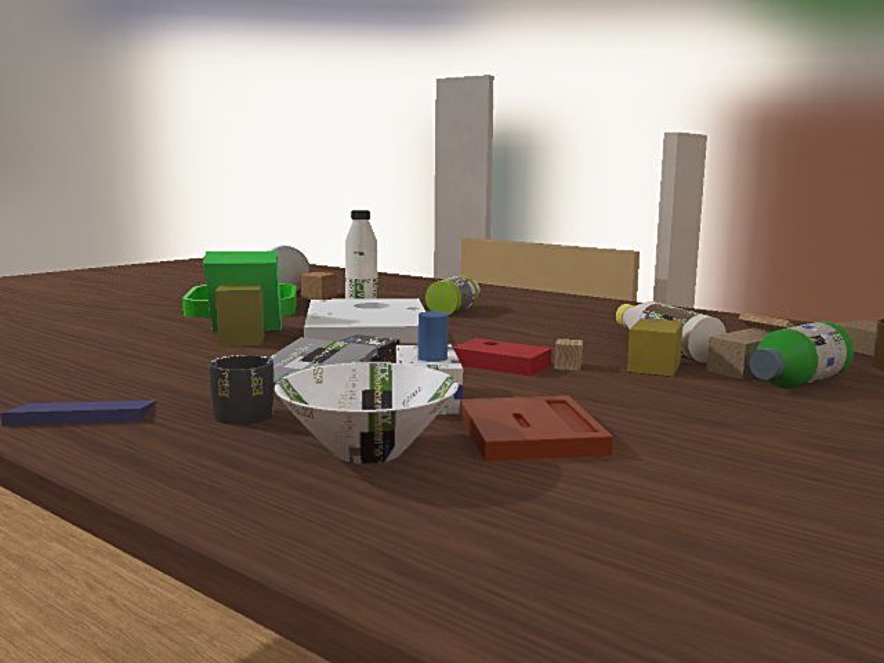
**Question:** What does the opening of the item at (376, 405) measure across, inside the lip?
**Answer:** 13.3 cm

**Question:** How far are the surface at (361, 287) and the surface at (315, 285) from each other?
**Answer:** 12.1 cm

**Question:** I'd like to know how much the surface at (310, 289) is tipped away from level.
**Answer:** 90°

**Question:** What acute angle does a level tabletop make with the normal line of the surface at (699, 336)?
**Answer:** 0°

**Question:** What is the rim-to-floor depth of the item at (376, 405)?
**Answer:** 4.7 cm

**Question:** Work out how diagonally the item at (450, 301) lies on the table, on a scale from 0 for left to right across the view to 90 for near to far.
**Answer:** 63°

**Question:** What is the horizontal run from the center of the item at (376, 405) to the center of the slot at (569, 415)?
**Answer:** 17.0 cm

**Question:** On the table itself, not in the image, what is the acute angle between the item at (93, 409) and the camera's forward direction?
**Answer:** 82°

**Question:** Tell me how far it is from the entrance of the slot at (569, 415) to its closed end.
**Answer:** 0.3 cm

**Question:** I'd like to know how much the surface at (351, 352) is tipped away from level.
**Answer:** 10°

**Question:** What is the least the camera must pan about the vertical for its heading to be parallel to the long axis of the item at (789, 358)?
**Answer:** 52°

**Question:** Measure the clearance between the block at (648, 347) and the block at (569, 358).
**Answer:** 5.0 cm

